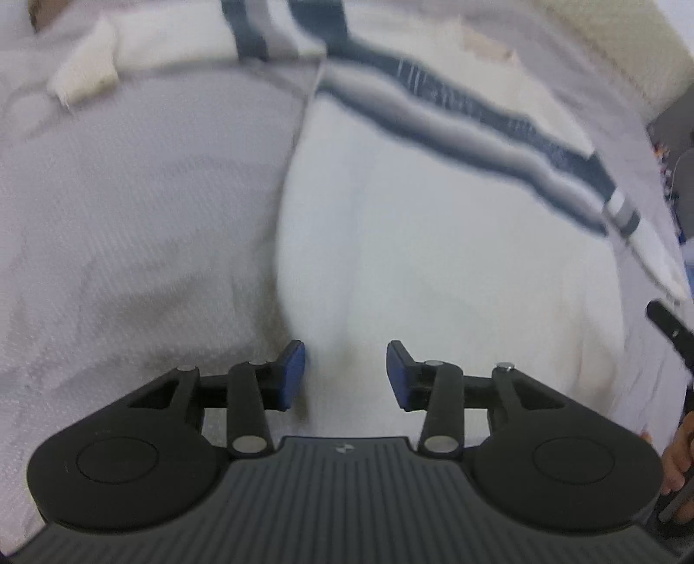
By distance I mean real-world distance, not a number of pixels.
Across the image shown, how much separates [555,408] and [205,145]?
0.32 meters

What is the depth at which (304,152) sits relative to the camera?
0.919 feet

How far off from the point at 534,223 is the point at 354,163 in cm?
23.3

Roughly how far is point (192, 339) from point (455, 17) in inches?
29.48

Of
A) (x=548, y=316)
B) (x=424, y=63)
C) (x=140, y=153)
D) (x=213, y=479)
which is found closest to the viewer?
(x=213, y=479)

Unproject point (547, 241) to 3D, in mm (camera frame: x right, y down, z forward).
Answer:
(249, -39, 342)

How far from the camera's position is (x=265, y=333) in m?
0.23

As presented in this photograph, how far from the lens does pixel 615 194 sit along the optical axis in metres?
0.45

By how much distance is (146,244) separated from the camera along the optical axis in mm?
221

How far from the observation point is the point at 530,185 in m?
0.36

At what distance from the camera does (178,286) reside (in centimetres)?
21.7

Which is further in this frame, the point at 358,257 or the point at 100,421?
the point at 358,257

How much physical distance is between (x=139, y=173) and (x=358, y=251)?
210mm

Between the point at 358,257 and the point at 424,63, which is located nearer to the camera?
the point at 358,257

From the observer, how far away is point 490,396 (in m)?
0.08

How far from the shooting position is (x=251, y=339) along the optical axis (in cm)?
22.1

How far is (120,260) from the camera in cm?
20.7

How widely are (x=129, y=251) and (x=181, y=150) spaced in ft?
0.36

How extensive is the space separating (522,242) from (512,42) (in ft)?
1.85

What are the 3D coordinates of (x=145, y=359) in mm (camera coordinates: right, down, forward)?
(-136, 59, 185)

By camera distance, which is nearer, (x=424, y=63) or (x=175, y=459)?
(x=175, y=459)

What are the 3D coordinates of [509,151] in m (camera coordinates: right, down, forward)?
(0.221, -0.165, 0.378)

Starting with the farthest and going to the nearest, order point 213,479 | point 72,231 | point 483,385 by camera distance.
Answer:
point 72,231, point 483,385, point 213,479
